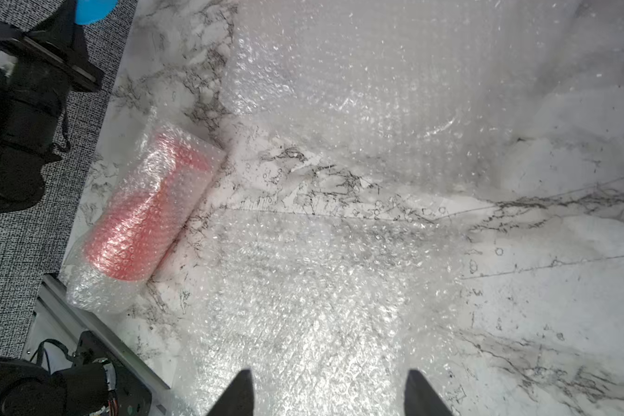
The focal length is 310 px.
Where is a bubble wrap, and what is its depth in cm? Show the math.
Location: (114, 258)
Endpoints: (86, 309), (190, 132)
Span in pixels = √((190 − 86)² + (309 − 132)²) = 205 px
Physical span ≈ 25.8 cm
Distance from the camera = focal length × physical span / span in pixels = 310 × 25.8 / 205 = 39.0 cm
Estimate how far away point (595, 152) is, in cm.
22.7
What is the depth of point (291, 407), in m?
0.315
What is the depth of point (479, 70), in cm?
27.6
